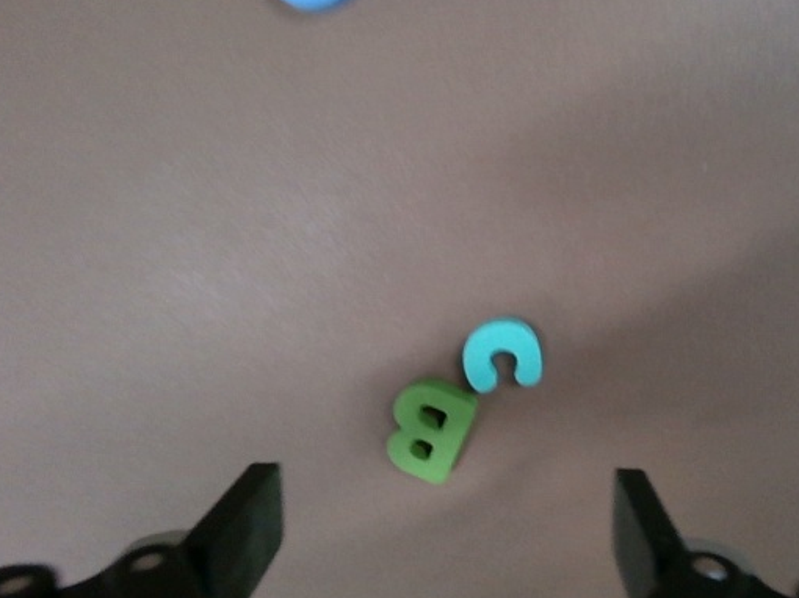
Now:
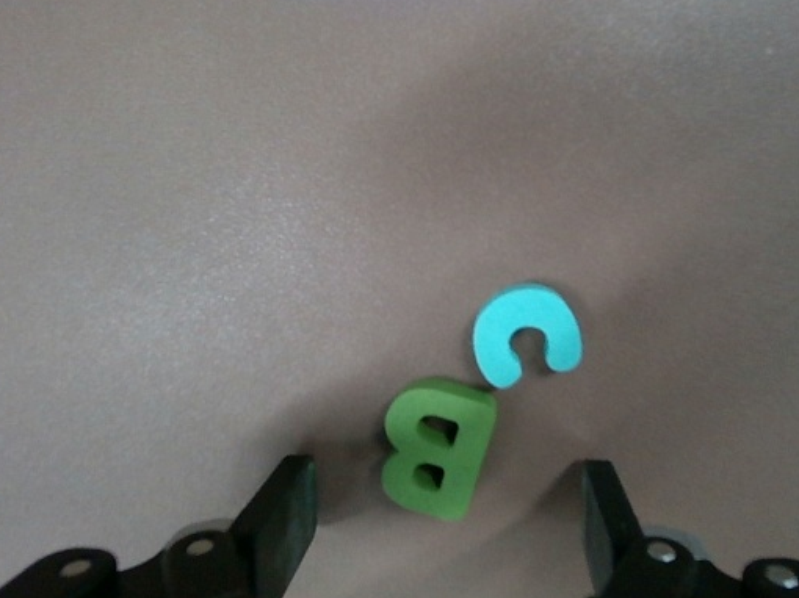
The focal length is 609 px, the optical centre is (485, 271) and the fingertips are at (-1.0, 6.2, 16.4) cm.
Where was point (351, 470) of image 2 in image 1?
[367, 435]
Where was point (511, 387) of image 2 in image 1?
[489, 392]
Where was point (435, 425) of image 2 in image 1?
[430, 413]
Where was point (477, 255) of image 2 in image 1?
[475, 292]
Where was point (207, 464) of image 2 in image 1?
[265, 421]
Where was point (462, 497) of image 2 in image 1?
[445, 467]
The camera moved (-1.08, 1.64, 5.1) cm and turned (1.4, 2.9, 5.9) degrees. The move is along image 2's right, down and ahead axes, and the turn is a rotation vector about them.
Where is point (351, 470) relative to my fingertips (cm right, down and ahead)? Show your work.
In image 1: (367, 435)
Lens distortion: small
With the camera's turn undone = (367, 435) rotated by (-1.4, -2.9, -5.9) degrees = (352, 466)
Disparity in y = 466 - 470 = -4 px, too small to triangulate
Depth ≈ 15.3 cm
Right of the camera = (x - centre x) · depth / focal length = (351 - 485) · 15.3 / 609 = -3.4 cm
Down from the camera = (y - centre y) · depth / focal length = (470 - 271) · 15.3 / 609 = 5.0 cm
Offset = (right, down, depth) - fingertips = (-3.4, 5.0, 15.3) - (-1.0, 6.2, 16.4) = (-2.4, -1.2, -1.1) cm
If I closed now, would that point be between the fingertips? maybe
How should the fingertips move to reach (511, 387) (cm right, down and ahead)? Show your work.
In image 1: (489, 392)
Lens distortion: small
With the camera's turn undone = (489, 392) rotated by (-1.4, -2.9, -5.9) degrees = (471, 408)
Disparity in x = 471 - 511 = -40 px
Pixels from centre = 471 - 485 = -14 px
Depth = (focal length · move right - pixels from centre · move ahead) / disparity = (609 · (-1.08) - (-14) · 5.1) / (-40) = (-657.72 - (-71.4)) / (-40) = -586.32 / (-40) = 14.7 cm
Right of the camera = (x - centre x) · depth / focal length = (511 - 485) · 14.7 / 609 = 0.6 cm
Down from the camera = (y - centre y) · depth / focal length = (387 - 271) · 14.7 / 609 = 2.8 cm
Offset = (right, down, depth) - fingertips = (0.6, 2.8, 14.7) - (-1.0, 6.2, 16.4) = (1.6, -3.4, -1.7) cm
If I closed now, would that point be between the fingertips? no
